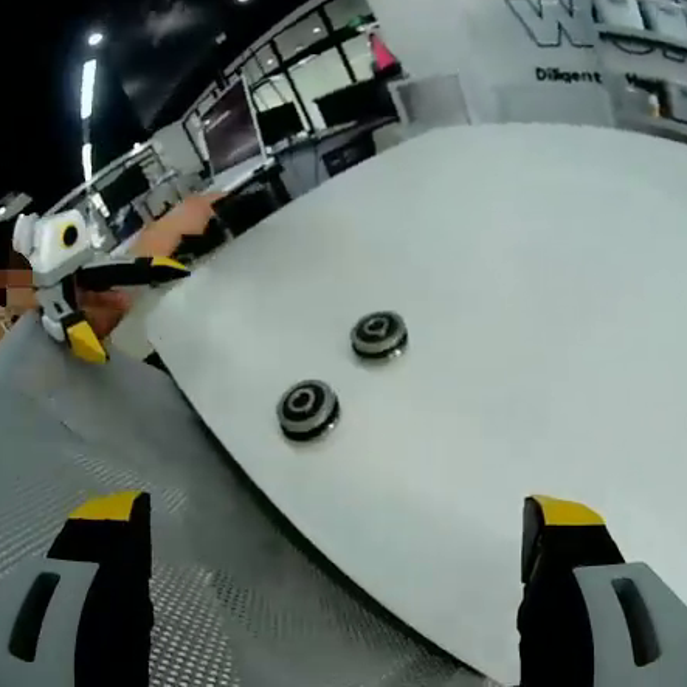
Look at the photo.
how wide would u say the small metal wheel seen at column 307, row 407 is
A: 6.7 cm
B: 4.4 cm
B
